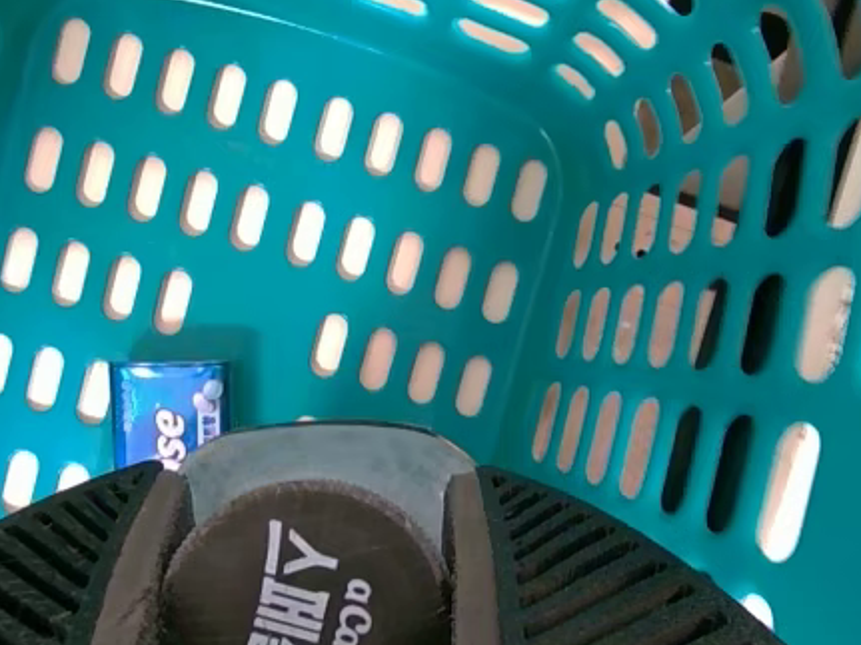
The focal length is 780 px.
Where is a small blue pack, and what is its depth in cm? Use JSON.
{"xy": [168, 406], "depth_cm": 25.0}
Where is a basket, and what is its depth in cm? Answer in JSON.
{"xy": [636, 222], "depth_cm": 22.6}
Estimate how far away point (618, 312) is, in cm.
22.3
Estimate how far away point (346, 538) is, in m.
0.102
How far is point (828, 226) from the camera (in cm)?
14.9
